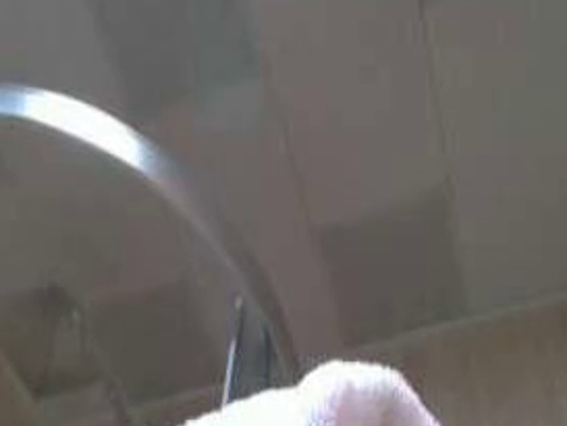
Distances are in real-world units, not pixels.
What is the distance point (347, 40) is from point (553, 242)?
0.578 meters

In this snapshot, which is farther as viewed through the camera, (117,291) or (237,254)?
(117,291)

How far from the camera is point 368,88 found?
4.618 ft

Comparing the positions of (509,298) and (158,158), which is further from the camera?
(509,298)

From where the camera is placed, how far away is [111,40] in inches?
54.51

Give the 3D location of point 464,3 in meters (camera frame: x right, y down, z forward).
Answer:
(0.333, -0.287, 1.335)

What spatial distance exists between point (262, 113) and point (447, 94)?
1.214ft

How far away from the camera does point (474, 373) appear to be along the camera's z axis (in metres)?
1.541

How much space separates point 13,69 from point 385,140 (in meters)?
0.785

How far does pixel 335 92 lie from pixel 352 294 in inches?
15.15

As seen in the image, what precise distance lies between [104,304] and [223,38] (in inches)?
24.37

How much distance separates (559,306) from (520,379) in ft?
0.611

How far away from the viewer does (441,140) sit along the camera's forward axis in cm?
144.7

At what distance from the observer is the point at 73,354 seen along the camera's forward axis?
142.6 centimetres

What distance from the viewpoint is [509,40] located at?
1359 millimetres

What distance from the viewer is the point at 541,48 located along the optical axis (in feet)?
4.477

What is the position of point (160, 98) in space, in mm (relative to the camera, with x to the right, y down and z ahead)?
(-258, -176, 1430)

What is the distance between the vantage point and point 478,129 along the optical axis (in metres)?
1.433

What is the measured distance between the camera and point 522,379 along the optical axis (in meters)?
1.488

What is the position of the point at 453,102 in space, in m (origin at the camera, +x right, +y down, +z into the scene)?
(0.337, -0.160, 1.413)

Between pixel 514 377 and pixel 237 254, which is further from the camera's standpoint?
pixel 514 377
